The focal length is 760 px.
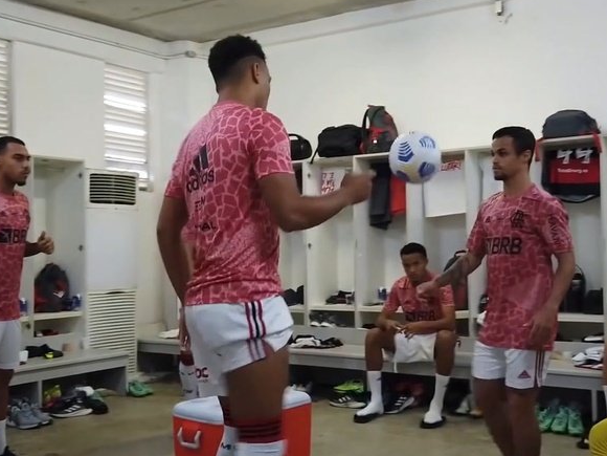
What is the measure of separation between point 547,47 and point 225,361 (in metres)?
4.70

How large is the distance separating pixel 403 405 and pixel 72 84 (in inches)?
153

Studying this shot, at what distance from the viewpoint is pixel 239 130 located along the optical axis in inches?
73.0

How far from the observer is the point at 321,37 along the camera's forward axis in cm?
691

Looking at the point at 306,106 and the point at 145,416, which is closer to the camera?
the point at 145,416

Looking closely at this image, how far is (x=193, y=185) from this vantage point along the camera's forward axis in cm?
196

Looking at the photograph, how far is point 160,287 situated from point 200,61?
2253 millimetres

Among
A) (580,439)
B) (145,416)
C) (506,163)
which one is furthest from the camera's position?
(145,416)

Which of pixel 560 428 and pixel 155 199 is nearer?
pixel 560 428

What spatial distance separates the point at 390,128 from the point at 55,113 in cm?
282

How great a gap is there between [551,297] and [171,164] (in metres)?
5.00

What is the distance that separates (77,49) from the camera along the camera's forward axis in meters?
6.72

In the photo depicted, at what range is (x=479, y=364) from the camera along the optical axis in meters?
3.15

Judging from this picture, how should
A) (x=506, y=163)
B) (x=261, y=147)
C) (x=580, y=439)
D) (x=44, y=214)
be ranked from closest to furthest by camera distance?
(x=261, y=147), (x=506, y=163), (x=580, y=439), (x=44, y=214)

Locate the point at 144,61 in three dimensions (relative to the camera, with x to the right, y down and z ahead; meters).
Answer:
(-1.51, -1.59, 7.35)

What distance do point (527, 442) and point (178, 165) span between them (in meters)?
1.86

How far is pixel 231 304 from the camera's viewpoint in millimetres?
1782

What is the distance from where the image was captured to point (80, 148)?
6.70 m

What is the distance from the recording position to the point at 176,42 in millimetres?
7526

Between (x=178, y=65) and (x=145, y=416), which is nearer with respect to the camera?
(x=145, y=416)

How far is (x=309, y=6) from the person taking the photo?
6.54 meters

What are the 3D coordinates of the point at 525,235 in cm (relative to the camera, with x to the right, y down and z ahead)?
(91, 3, 311)

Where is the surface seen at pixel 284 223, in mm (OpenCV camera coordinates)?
(-45, -10, 1773)
